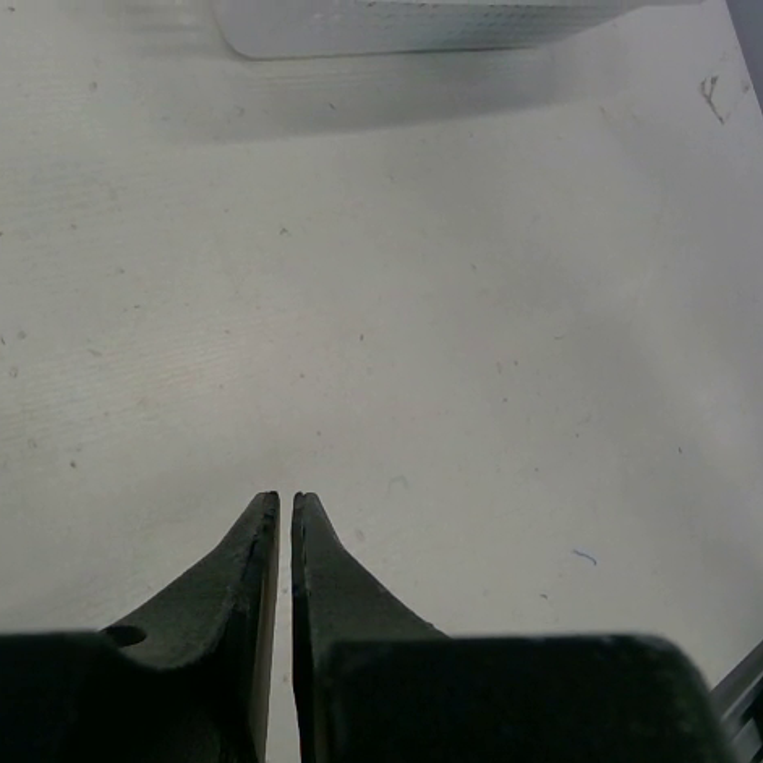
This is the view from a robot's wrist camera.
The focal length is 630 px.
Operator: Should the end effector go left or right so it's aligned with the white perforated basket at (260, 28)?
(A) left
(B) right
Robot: A
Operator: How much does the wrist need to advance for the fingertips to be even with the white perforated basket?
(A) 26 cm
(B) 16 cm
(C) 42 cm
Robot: A
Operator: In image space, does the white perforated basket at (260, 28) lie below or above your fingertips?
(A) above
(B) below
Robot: A
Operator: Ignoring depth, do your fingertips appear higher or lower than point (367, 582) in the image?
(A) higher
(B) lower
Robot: A
